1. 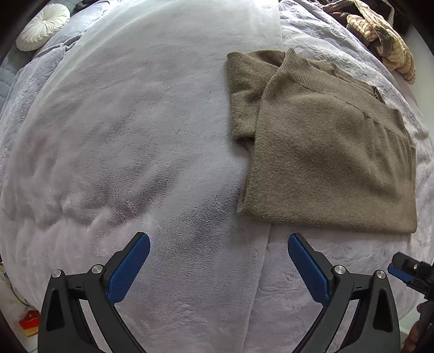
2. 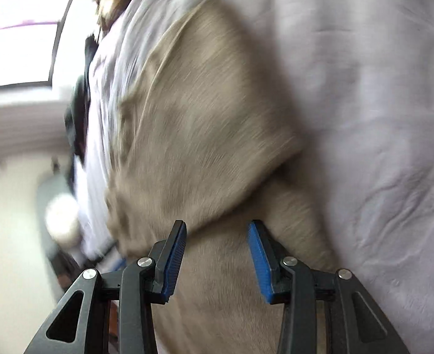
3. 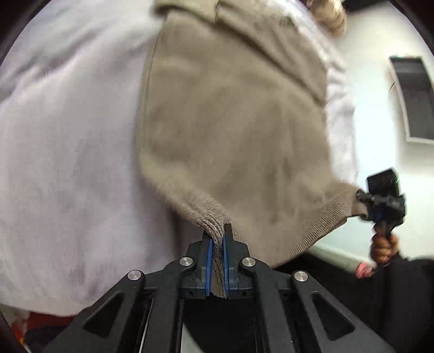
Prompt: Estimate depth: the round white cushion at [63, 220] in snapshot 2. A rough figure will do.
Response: 110 cm

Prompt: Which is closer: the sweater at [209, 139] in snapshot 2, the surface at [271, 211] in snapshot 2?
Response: the surface at [271, 211] in snapshot 2

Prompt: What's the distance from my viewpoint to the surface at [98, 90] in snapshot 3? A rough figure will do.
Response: 12 cm

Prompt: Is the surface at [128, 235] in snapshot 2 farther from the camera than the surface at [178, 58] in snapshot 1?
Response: yes

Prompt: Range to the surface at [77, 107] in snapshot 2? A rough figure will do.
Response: 60 cm

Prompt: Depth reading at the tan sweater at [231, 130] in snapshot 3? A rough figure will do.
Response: 19 cm

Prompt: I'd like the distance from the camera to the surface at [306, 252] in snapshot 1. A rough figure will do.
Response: 8 cm

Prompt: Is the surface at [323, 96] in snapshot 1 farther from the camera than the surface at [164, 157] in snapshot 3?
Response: yes

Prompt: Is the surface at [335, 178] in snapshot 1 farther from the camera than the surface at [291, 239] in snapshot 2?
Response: yes

